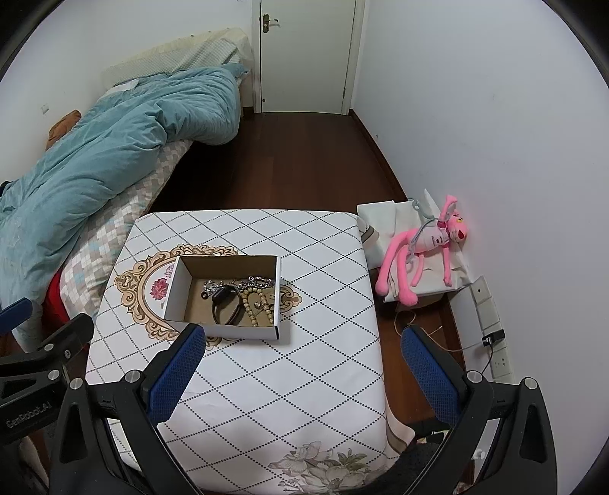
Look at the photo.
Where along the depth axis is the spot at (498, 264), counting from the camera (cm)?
54.0
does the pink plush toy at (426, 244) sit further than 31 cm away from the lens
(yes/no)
yes
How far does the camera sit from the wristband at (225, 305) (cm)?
39.4
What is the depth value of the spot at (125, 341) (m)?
0.330
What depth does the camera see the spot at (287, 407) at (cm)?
30.4
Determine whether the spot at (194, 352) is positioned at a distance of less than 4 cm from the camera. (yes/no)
no
